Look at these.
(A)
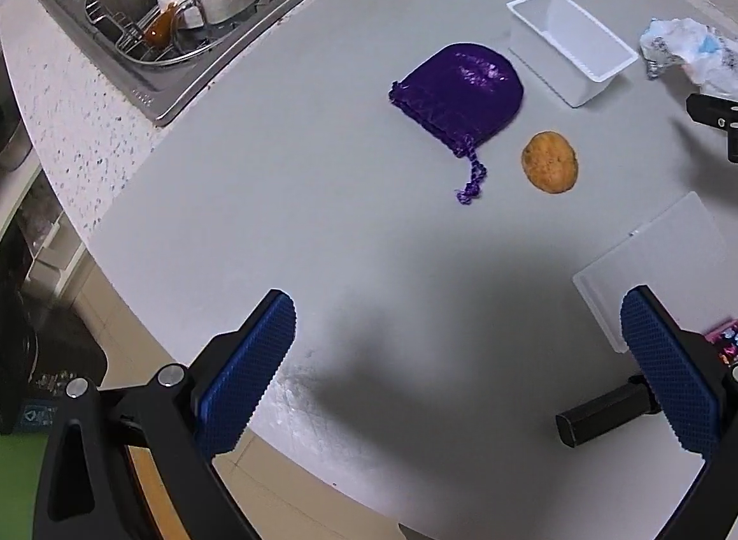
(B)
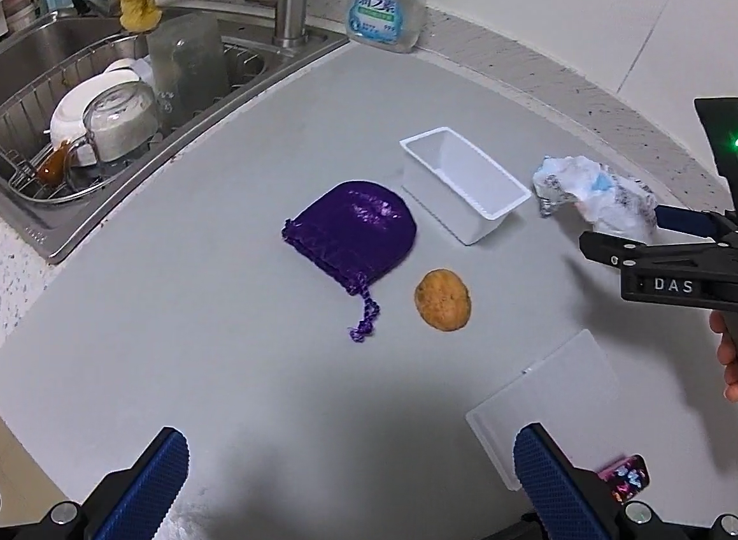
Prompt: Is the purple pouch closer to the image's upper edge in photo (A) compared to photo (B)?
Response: yes

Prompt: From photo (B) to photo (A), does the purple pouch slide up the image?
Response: yes

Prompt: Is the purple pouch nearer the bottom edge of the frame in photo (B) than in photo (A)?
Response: yes

